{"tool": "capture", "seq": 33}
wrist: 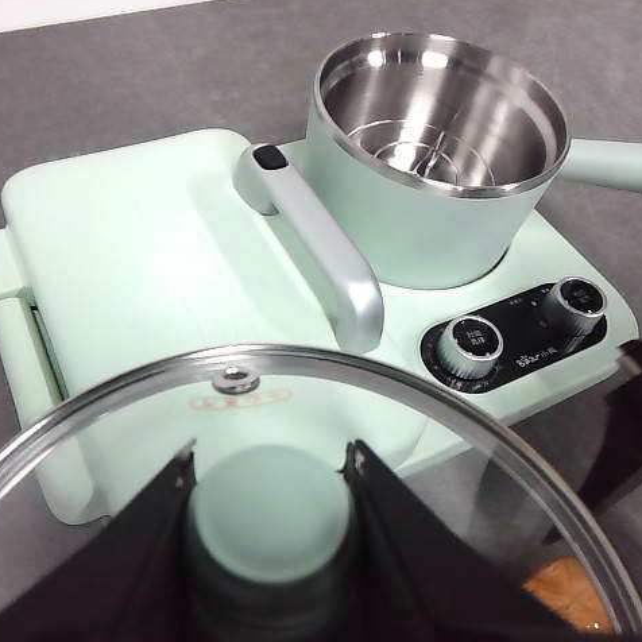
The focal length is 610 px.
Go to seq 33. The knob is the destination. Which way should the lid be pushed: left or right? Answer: right
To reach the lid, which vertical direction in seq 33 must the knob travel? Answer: down
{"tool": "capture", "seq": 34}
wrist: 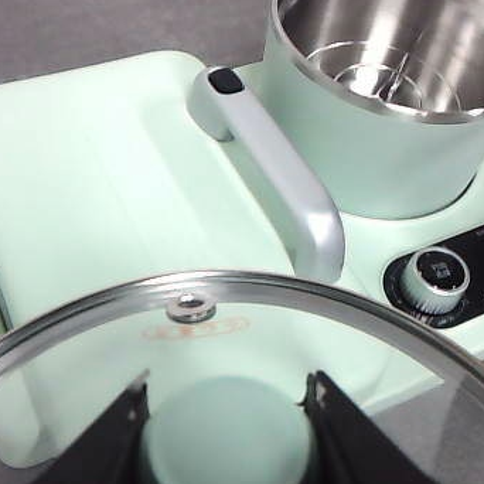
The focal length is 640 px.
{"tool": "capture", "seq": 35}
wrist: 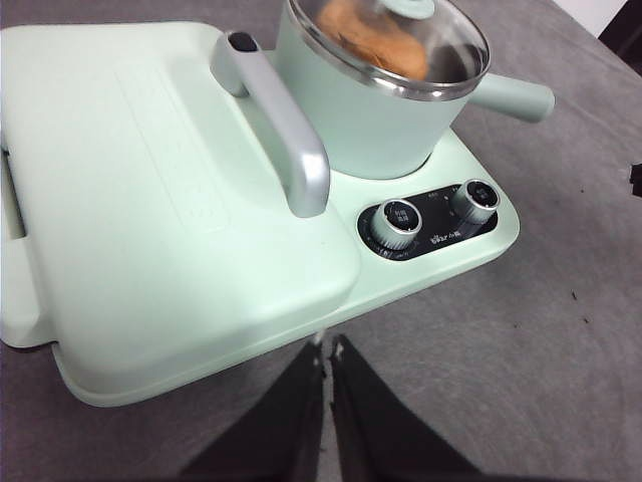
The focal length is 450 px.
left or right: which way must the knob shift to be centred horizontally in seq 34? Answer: left
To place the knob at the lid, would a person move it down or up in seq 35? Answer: up
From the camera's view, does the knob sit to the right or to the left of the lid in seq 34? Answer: right
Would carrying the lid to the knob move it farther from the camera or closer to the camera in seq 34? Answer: farther
